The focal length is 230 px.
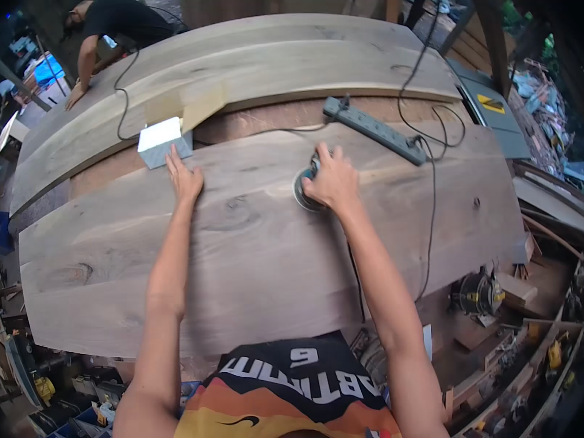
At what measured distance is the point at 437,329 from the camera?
4.176 feet

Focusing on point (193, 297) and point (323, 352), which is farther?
point (193, 297)

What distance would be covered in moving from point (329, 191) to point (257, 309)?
305 millimetres

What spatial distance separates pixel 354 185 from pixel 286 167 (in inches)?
8.96

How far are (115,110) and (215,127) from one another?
15.47 inches

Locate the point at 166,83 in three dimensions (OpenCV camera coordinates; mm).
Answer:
(-401, -453, 556)

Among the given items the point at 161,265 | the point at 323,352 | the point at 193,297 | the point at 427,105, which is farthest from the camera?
the point at 427,105

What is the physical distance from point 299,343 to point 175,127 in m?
0.613

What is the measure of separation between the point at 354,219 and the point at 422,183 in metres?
0.386

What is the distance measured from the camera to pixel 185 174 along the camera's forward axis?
47.3 centimetres

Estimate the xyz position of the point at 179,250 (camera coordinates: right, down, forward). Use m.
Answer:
(-0.205, 0.056, 0.373)

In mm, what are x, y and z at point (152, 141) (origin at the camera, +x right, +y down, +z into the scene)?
(-350, -203, 469)

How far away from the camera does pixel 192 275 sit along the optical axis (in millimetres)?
502

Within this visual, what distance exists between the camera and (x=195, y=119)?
48.4 cm

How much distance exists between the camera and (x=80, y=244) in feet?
1.537

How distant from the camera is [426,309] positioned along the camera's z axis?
4.425 feet

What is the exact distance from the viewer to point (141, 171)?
532mm

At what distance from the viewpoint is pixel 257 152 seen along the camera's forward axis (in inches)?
23.00

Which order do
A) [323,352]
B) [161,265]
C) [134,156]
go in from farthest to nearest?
[134,156] > [323,352] > [161,265]

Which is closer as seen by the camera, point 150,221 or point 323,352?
point 323,352

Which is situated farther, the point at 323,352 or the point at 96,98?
the point at 96,98

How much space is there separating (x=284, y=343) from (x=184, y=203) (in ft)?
1.300

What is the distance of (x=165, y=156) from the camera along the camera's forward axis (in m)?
0.508
